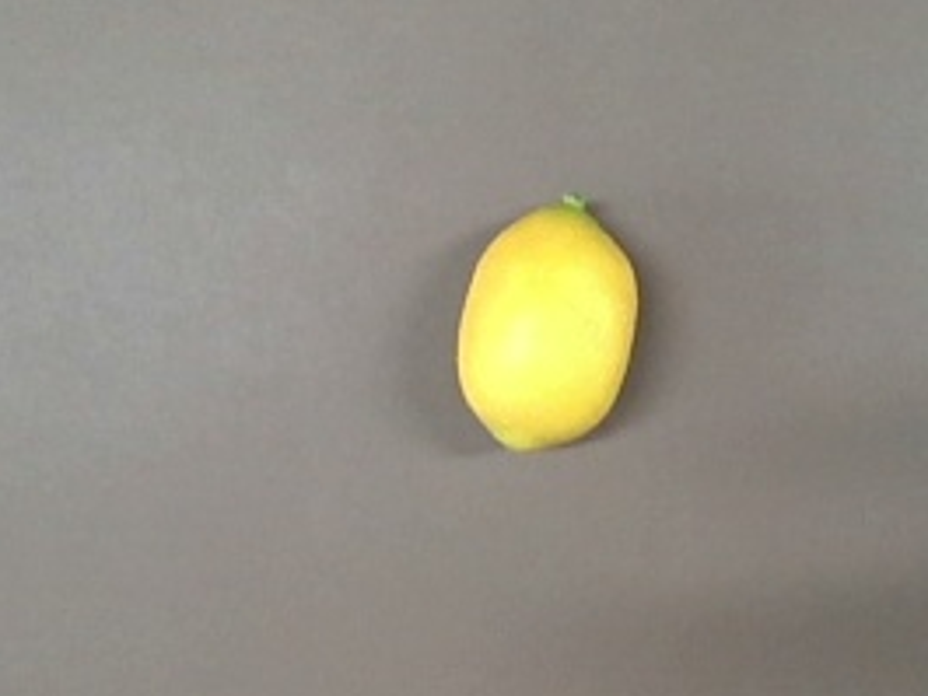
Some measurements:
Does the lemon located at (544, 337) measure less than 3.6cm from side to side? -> Nope.
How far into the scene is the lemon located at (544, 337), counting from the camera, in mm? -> Measured from the camera, the lemon located at (544, 337) is 457mm away.
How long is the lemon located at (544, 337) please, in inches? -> The length of the lemon located at (544, 337) is about 3.6in.
